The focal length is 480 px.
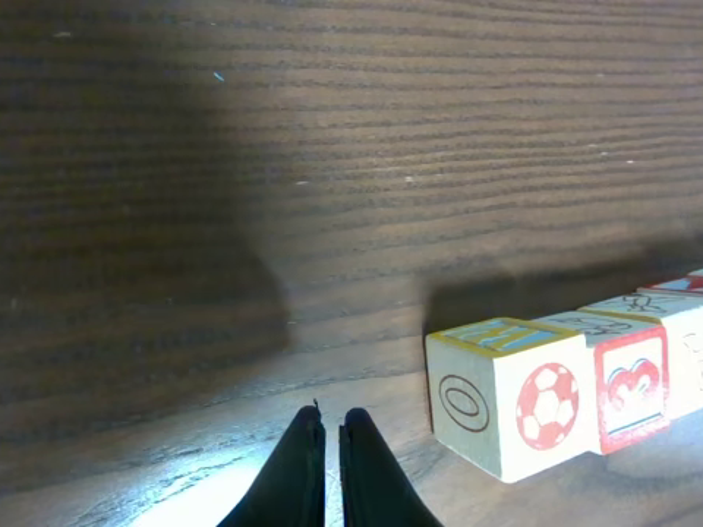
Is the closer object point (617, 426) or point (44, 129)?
point (44, 129)

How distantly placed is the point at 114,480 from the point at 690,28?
0.793 feet

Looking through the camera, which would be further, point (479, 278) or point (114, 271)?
point (479, 278)

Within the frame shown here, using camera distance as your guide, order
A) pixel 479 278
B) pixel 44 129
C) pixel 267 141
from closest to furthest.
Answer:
1. pixel 44 129
2. pixel 267 141
3. pixel 479 278

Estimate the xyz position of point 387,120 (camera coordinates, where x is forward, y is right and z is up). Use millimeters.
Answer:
(128, 10, 38)

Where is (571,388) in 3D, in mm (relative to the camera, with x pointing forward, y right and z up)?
(118, 54, -31)

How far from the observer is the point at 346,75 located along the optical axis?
12.3cm

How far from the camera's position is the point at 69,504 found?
0.10m

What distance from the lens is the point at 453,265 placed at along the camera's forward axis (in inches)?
5.51

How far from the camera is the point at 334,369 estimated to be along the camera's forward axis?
12.4 cm

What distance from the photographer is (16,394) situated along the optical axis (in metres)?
0.09

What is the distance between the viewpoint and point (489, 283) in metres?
0.15

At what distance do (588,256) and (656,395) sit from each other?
0.165 feet

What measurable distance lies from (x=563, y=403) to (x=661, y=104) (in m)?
0.13

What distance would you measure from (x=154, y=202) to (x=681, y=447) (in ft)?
0.70

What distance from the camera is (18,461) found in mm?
93

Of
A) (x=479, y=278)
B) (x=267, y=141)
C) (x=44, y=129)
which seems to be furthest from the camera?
(x=479, y=278)

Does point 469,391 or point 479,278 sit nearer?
point 469,391

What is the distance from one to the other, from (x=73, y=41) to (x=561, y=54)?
0.14 meters

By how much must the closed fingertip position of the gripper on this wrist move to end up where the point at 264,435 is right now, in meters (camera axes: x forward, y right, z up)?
(0.021, -0.017, -0.009)

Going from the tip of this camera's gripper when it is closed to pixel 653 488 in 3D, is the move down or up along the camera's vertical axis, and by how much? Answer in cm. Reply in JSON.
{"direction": "down", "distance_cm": 5.2}

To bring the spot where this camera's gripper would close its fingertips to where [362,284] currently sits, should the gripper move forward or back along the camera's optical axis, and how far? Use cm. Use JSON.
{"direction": "forward", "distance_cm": 3.2}

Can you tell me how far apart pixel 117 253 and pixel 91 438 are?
0.132 ft

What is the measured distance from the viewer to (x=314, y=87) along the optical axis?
11.9 centimetres

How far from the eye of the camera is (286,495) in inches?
2.39

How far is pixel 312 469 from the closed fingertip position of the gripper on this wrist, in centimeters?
2.1

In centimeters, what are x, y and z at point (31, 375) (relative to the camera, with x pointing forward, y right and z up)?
(9.4, -6.6, -2.3)
